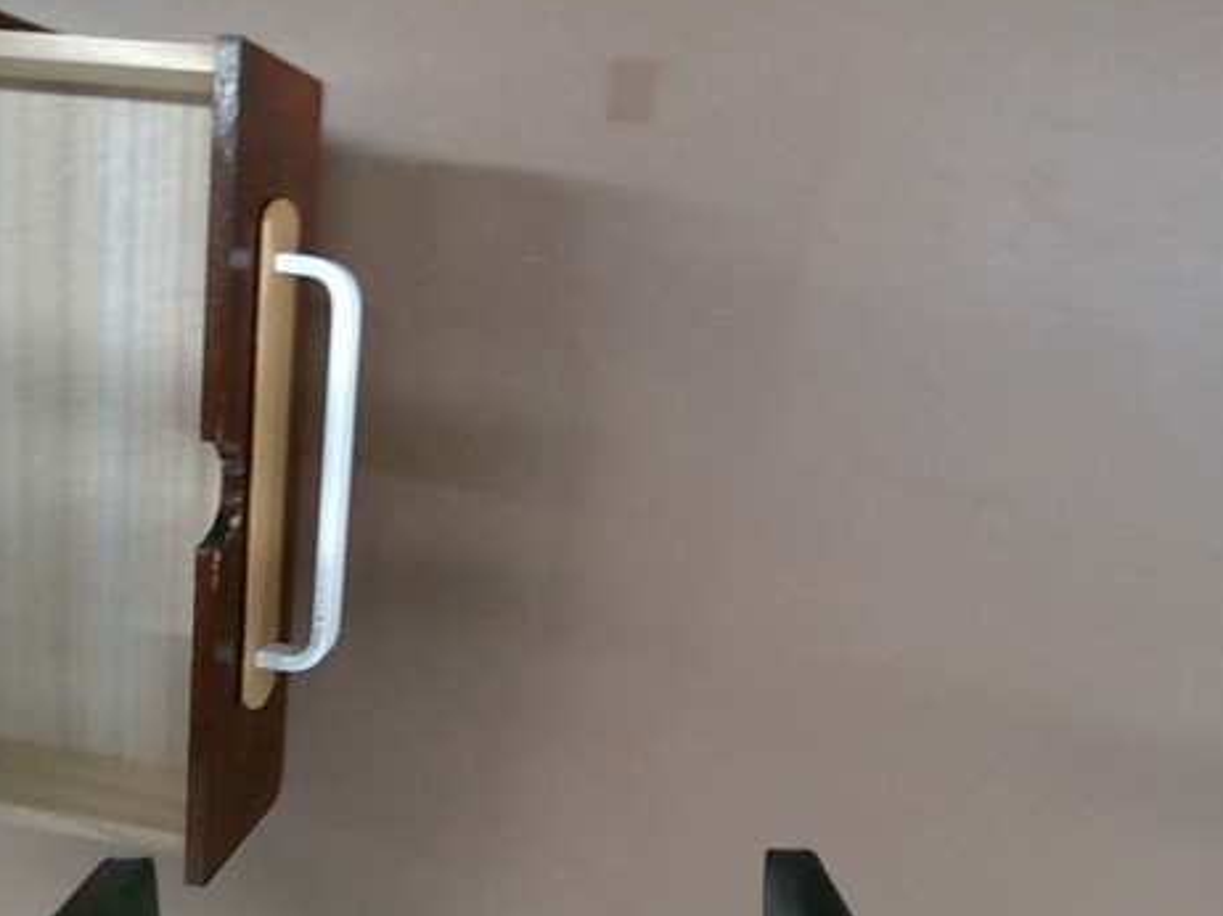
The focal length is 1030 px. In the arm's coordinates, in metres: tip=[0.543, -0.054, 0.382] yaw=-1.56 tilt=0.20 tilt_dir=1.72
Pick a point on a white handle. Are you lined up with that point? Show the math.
White handle: pixel (289, 660)
Where the gripper would land: (650, 451)
Error right in the picture ≈ -0.134 m
Error up in the picture ≈ -0.066 m
Picture right, in the arm's axes = (cos(yaw), sin(yaw)) = (cos(-1.56), sin(-1.56)) = (0.011, -1.000)
Picture up, in the arm's axes = (-sin(yaw), cos(yaw)) = (1.000, 0.011)
Move = error right × picture right + error up × picture up = -0.134 × (0.011, -1.000) + (-0.066) × (1.000, 0.011) = (-0.067, 0.133) m
Target = tip + move = (0.543, -0.054) + (-0.067, 0.133) = (0.476, 0.079) m
Length of the move = √((-0.067)² + 0.133²) = 0.149 m
Lined up (within 0.02 m)? 0.149 ≥ 0.02, so no
